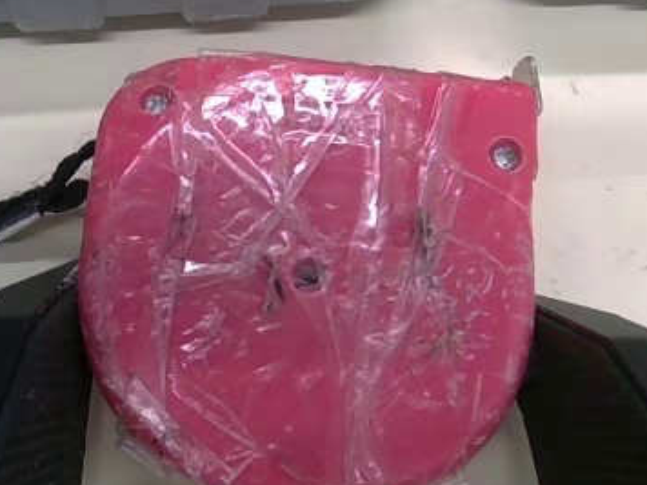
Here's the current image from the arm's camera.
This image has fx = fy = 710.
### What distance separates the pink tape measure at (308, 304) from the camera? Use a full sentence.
Along the camera's viewing axis, the pink tape measure at (308, 304) is 8.4 cm out.

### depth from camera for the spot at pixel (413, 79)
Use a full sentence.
From the viewpoint of this photo, the spot at pixel (413, 79) is 9.3 cm away.

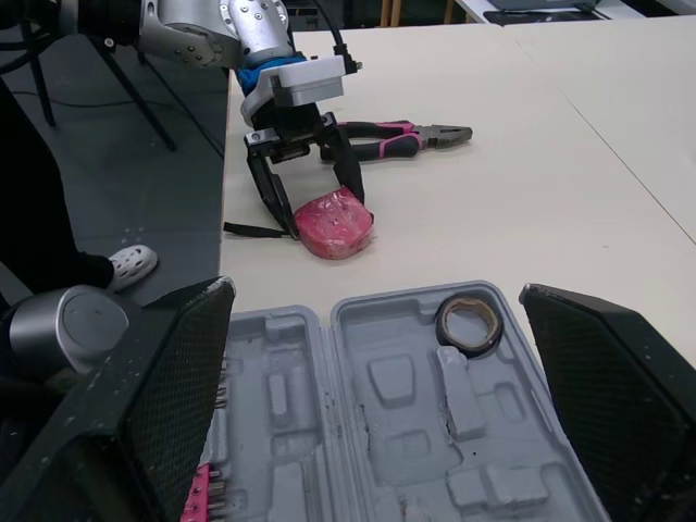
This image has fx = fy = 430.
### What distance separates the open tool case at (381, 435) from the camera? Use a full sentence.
Along the camera's viewing axis, the open tool case at (381, 435) is 24.1 cm out.

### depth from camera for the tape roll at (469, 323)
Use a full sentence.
From the viewpoint of this photo, the tape roll at (469, 323) is 28.5 cm away.

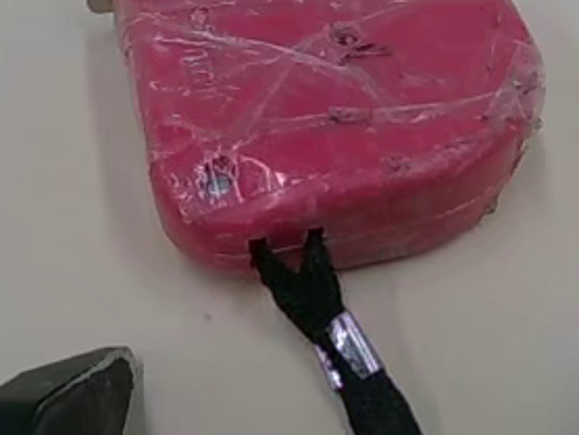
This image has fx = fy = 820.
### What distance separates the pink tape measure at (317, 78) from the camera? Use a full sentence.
Along the camera's viewing axis, the pink tape measure at (317, 78) is 10.8 cm out.

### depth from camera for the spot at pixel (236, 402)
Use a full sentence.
From the viewpoint of this photo, the spot at pixel (236, 402) is 9.9 cm away.

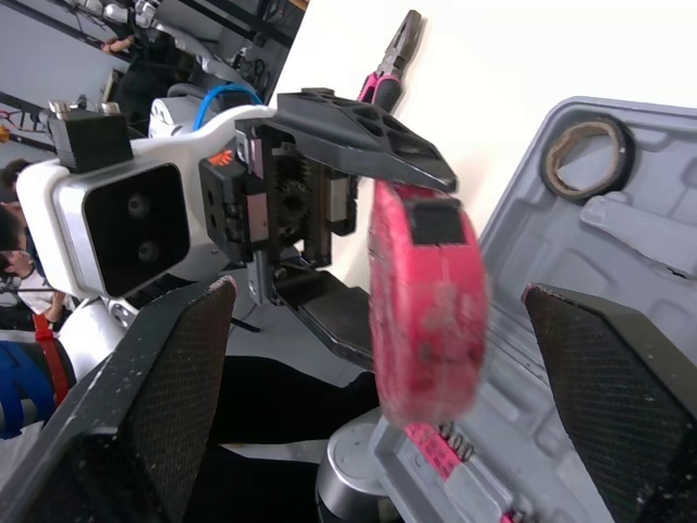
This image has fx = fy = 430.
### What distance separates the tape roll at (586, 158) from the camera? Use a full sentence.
Along the camera's viewing axis, the tape roll at (586, 158) is 21.2 cm out.

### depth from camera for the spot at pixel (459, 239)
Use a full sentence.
From the viewpoint of this photo, the spot at pixel (459, 239) is 9.0 cm away.

